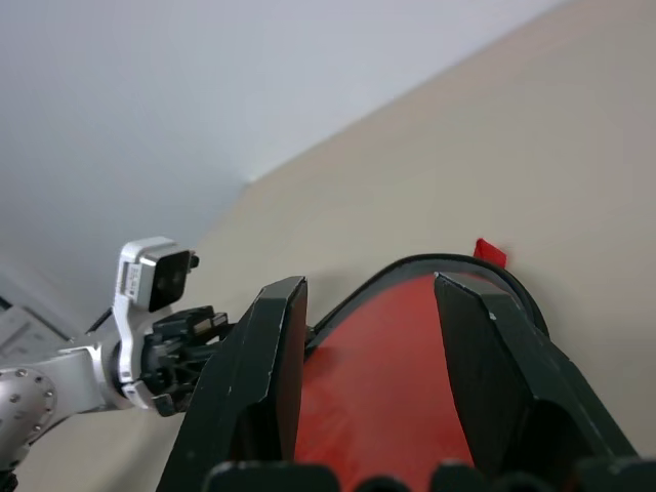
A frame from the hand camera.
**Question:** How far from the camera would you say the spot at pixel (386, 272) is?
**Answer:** The camera is separated from the spot at pixel (386, 272) by 28.4cm.

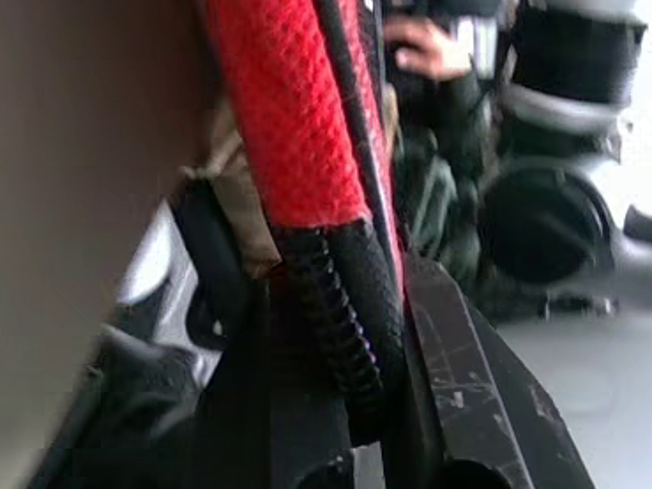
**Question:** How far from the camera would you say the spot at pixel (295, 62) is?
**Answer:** The camera is separated from the spot at pixel (295, 62) by 5.8cm.

